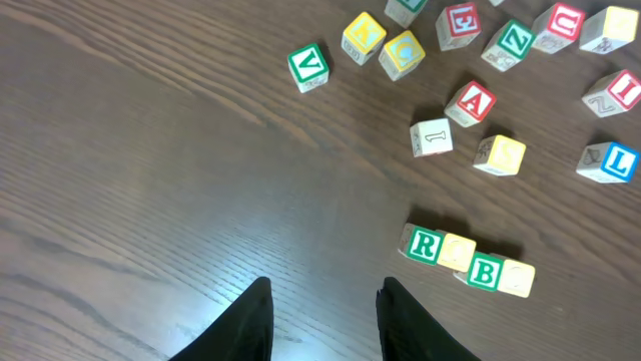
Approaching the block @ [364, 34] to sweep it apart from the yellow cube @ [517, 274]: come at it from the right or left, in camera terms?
Right.
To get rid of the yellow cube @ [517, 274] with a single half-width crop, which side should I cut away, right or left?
Right.
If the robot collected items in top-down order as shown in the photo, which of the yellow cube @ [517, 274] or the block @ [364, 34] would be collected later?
The yellow cube.
